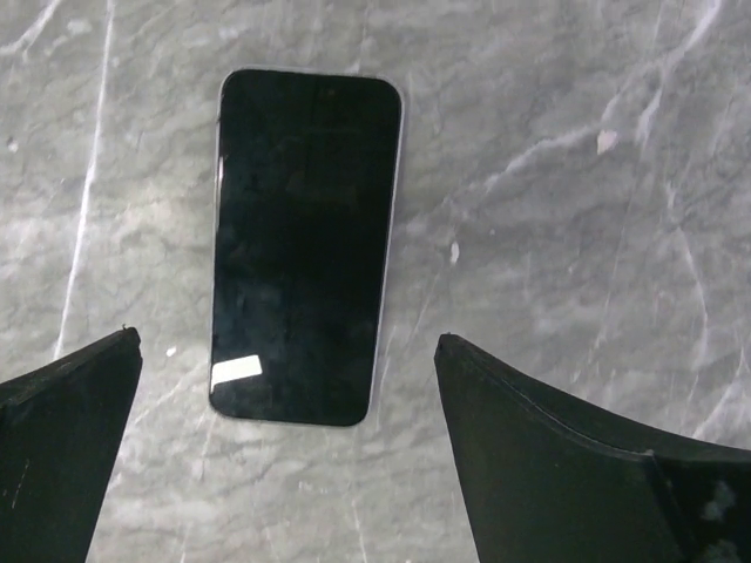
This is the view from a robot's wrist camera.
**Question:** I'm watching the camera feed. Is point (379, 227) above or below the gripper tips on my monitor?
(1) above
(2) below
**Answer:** (1)

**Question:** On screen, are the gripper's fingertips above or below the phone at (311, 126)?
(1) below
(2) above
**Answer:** (1)

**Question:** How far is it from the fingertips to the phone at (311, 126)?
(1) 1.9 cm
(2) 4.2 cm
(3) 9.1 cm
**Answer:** (3)

